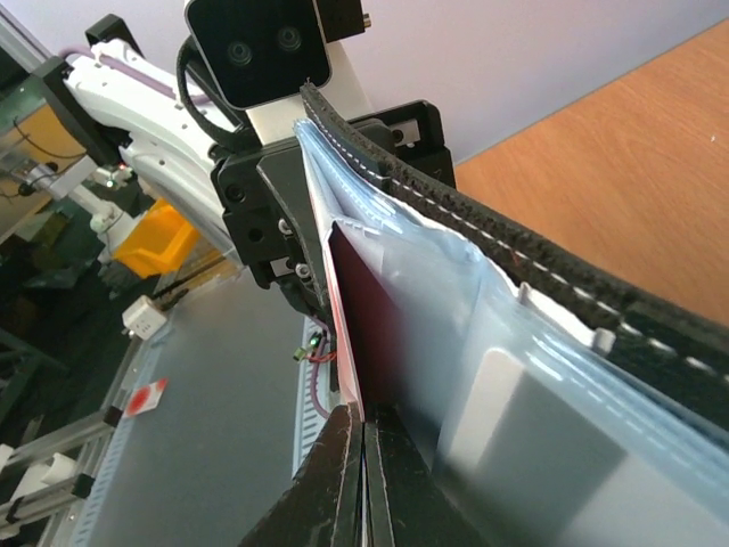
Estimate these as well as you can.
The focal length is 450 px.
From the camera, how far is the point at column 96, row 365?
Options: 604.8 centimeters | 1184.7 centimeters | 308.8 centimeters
308.8 centimeters
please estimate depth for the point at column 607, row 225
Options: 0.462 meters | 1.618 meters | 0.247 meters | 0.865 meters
0.462 meters
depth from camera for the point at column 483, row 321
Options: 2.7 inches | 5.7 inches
2.7 inches
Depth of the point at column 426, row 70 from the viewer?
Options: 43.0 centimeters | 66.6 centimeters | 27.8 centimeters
66.6 centimeters
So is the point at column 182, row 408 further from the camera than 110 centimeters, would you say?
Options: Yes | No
No
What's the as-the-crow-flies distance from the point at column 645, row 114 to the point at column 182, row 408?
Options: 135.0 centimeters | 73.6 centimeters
73.6 centimeters
